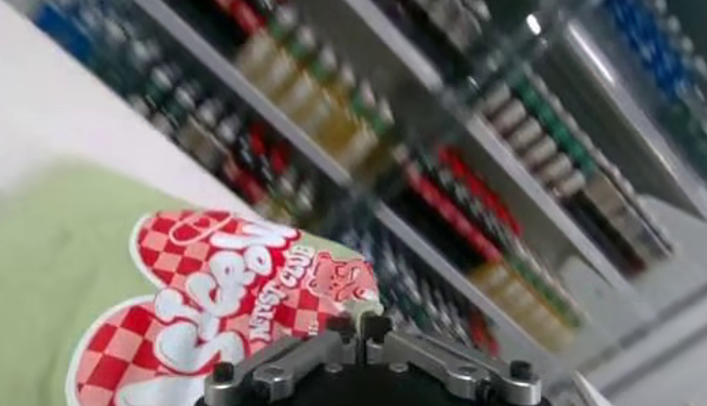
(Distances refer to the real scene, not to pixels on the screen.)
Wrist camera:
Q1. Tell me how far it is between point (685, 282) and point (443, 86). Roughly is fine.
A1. 1.0 m

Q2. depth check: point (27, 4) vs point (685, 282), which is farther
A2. Point (685, 282)

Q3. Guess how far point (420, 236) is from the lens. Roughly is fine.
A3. 1.4 m

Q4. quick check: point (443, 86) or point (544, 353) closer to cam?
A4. Point (443, 86)

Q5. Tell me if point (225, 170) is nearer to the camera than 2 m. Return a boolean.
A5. True

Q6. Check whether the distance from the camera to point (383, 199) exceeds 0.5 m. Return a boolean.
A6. True

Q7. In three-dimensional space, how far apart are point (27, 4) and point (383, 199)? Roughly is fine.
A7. 1.0 m

